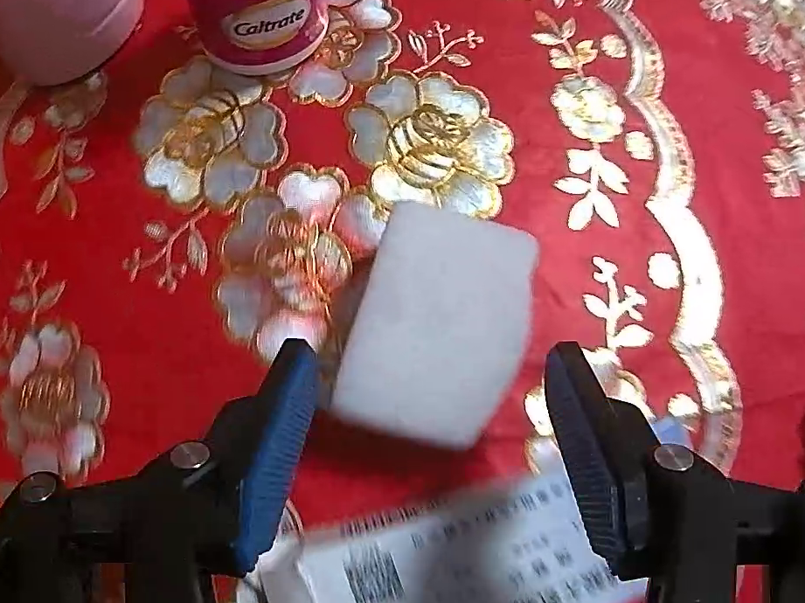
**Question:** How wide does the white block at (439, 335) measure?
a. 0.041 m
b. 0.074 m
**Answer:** a

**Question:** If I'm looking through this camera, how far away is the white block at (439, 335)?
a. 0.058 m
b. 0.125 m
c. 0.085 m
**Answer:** b

